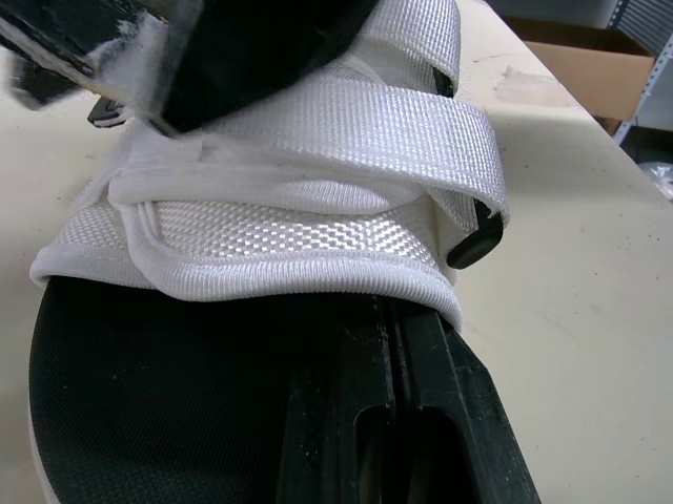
Operator: I want the depth gap: how far behind the point at (298, 253) is the point at (6, 371) (inches)? A rough figure will do. Format: JSON
Robot: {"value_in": 1}
Operator: The point at (550, 266) or the point at (417, 292), farther from camera? Format: JSON
Robot: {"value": "point at (550, 266)"}
Operator: Calculate the distance from the point at (298, 253) to the point at (550, 266). Measure in inches. A rough figure will do. Format: JSON
Robot: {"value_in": 5}
Operator: Does the point at (269, 219) fall at a range of less than 4.9 in from the camera? Format: JSON
Robot: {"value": true}
